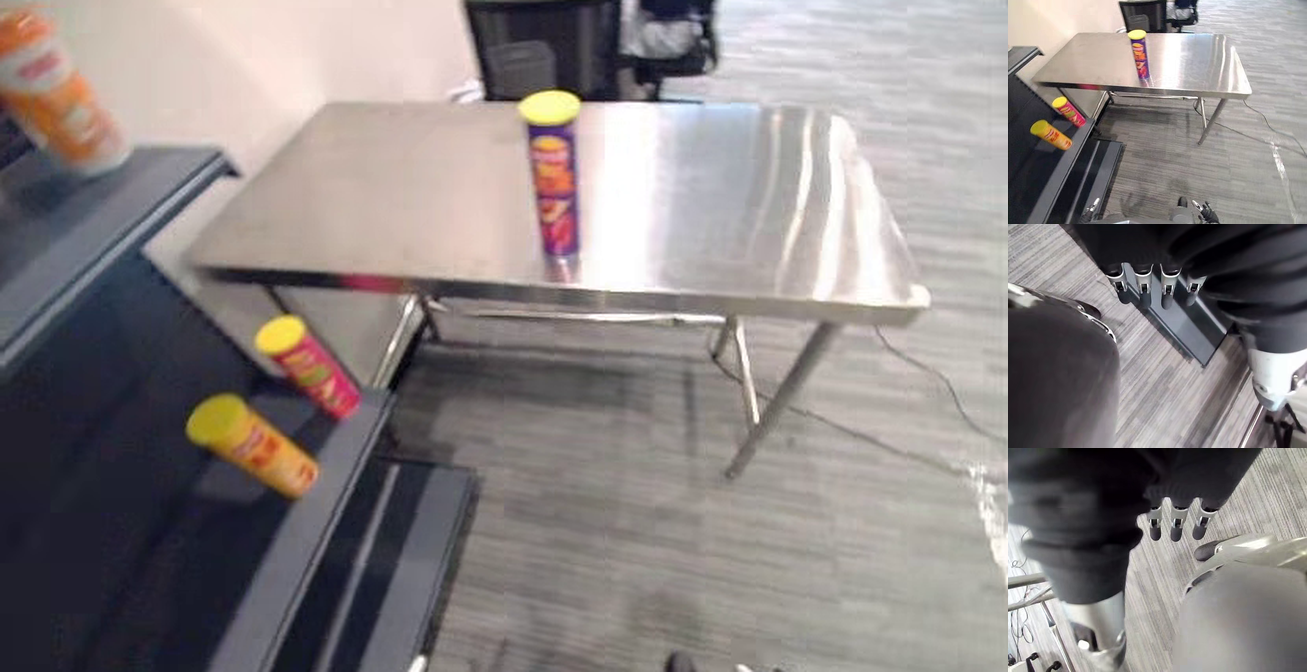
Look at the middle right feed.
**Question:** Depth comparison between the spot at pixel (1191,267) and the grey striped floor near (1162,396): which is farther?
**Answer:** The grey striped floor near (1162,396).

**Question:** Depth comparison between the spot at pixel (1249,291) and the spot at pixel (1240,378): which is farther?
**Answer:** The spot at pixel (1240,378).

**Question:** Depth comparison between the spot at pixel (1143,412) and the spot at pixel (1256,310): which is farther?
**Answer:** The spot at pixel (1143,412).

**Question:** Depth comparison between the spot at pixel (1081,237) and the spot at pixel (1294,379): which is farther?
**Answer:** The spot at pixel (1294,379).

